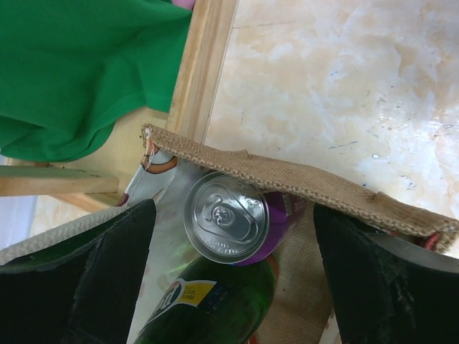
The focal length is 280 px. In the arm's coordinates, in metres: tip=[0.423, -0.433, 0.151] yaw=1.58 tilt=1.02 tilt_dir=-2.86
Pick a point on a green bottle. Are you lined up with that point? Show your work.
Green bottle: pixel (222, 304)
Where the gripper would land if lowered vertically: (241, 207)
Error right in the image: about -0.015 m
Error up in the image: about -0.057 m
Image right, in the arm's axes = (cos(yaw), sin(yaw)) = (cos(1.58), sin(1.58)) = (-0.009, 1.000)
Image up, in the arm's axes = (-sin(yaw), cos(yaw)) = (-1.000, -0.009)
Move = error right * image right + error up * image up = -0.015 * (-0.009, 1.000) + (-0.057) * (-1.000, -0.009) = (0.057, -0.014) m
New position = tip + move = (0.423, -0.433) + (0.057, -0.014) = (0.480, -0.447) m
Distance to move = sqrt(0.057^2 + (-0.014)^2) = 0.059 m
Lined up (within 0.02 m)? 0.059 >= 0.02, so no
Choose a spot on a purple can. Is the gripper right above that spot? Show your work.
Purple can: pixel (229, 222)
Where the gripper would land if lowered vertically: (241, 207)
Error right in the image: about -0.007 m
Error up in the image: about -0.009 m
Image right, in the arm's axes = (cos(yaw), sin(yaw)) = (cos(1.58), sin(1.58)) = (-0.009, 1.000)
Image up, in the arm's axes = (-sin(yaw), cos(yaw)) = (-1.000, -0.009)
Move = error right * image right + error up * image up = -0.007 * (-0.009, 1.000) + (-0.009) * (-1.000, -0.009) = (0.009, -0.007) m
New position = tip + move = (0.423, -0.433) + (0.009, -0.007) = (0.432, -0.440) m
Distance to move = sqrt(0.009^2 + (-0.007)^2) = 0.011 m
Lined up (within 0.02 m)? 0.011 < 0.02, so yes
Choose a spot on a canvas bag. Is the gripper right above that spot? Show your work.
Canvas bag: pixel (308, 188)
Where the gripper would land if lowered vertically: (241, 207)
Error right in the image: about 0.042 m
Error up in the image: about 0.010 m
Image right, in the arm's axes = (cos(yaw), sin(yaw)) = (cos(1.58), sin(1.58)) = (-0.009, 1.000)
Image up, in the arm's axes = (-sin(yaw), cos(yaw)) = (-1.000, -0.009)
Move = error right * image right + error up * image up = 0.042 * (-0.009, 1.000) + 0.010 * (-1.000, -0.009) = (-0.010, 0.042) m
New position = tip + move = (0.423, -0.433) + (-0.010, 0.042) = (0.413, -0.391) m
Distance to move = sqrt((-0.010)^2 + 0.042^2) = 0.043 m
Lined up (within 0.02 m)? 0.043 >= 0.02, so no
